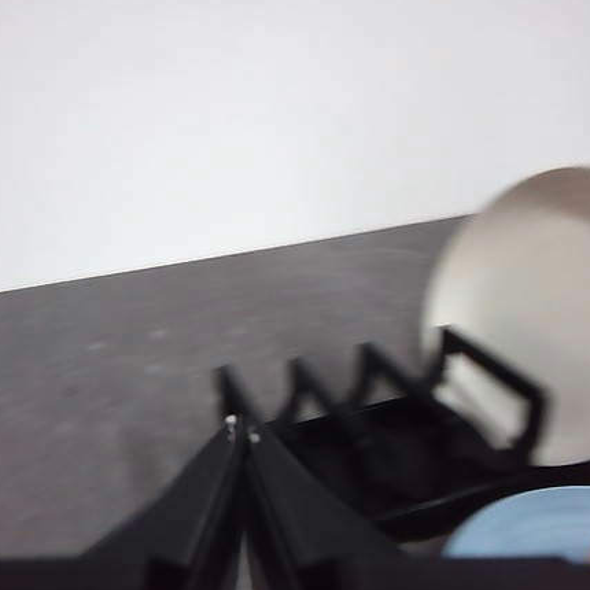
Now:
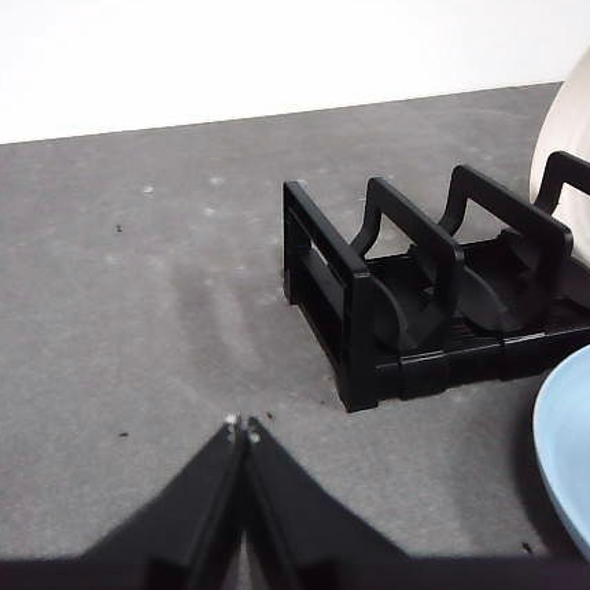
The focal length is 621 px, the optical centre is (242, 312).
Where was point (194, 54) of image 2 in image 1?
[133, 211]
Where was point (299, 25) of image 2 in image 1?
[226, 183]
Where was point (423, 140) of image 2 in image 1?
[340, 284]
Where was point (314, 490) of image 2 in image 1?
on the gripper
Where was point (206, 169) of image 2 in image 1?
[149, 321]
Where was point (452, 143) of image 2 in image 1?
[365, 286]
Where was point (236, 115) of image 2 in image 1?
[174, 260]
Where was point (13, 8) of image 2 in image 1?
out of view
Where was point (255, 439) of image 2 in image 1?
on the gripper
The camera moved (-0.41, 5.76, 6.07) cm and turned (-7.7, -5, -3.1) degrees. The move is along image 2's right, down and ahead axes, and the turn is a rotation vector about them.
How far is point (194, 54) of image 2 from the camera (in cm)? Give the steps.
Same point in image 1: (133, 211)
Lens distortion: small
With the camera's turn undone = (133, 211) rotated by (7.7, 5, 3.1) degrees = (194, 120)
Disparity in y = 120 - 54 = 66 px
Pixels from centre = 120 - 312 = -192 px
Depth = (focal length * move down - pixels from centre * move ahead) / disparity = (621 * 5.76 - (-192) * 6.07) / 66 = (3576.96 - (-1165.44)) / 66 = 4742.4 / 66 = 71.9 cm
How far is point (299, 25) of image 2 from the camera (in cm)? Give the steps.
Same point in image 1: (226, 183)
Lens distortion: small
With the camera's turn undone = (226, 183) rotated by (7.7, 5, 3.1) degrees = (290, 93)
Disparity in y = 93 - 25 = 68 px
Pixels from centre = 93 - 312 = -219 px
Depth = (focal length * move down - pixels from centre * move ahead) / disparity = (621 * 5.76 - (-219) * 6.07) / 68 = (3576.96 - (-1329.33)) / 68 = 4906.29 / 68 = 72.2 cm
